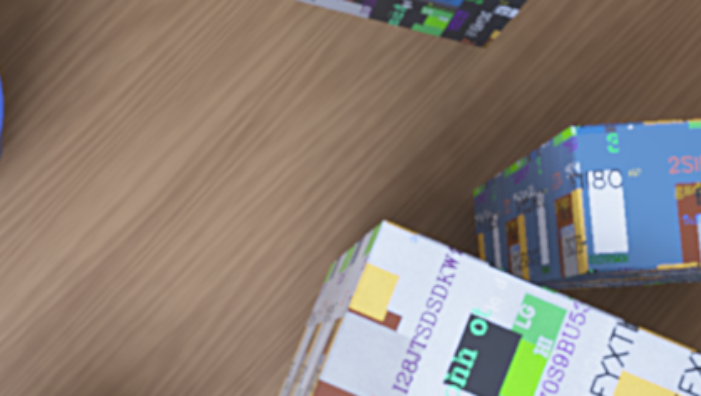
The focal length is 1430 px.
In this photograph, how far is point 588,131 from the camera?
1.373 feet

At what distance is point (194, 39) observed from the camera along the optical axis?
58.8 centimetres

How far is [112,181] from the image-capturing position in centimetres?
58.0

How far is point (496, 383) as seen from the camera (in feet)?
1.24

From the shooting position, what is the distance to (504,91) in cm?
59.7

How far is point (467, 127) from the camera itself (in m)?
0.59
